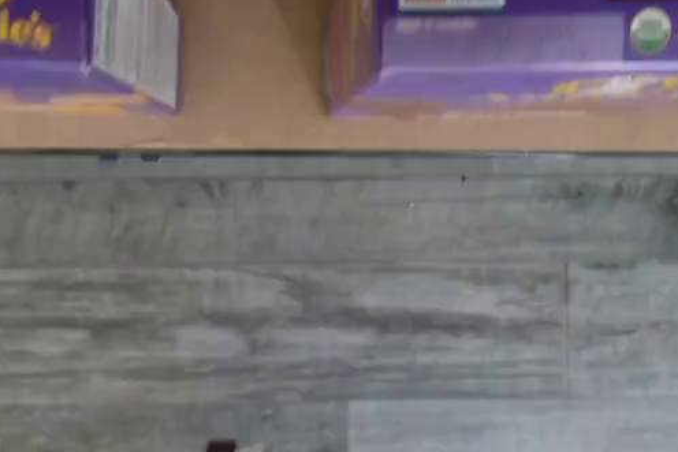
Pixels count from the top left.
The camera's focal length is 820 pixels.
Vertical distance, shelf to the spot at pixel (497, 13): 20.3 cm
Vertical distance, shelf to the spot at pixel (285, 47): 0.0 cm
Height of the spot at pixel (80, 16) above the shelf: 20.1 cm
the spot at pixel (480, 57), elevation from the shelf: 20.2 cm
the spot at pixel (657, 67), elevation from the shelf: 20.1 cm
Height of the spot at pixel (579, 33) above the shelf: 20.3 cm
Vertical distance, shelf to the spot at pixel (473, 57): 20.2 cm
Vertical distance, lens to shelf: 39.5 cm
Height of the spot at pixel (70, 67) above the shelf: 20.0 cm
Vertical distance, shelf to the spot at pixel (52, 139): 0.0 cm
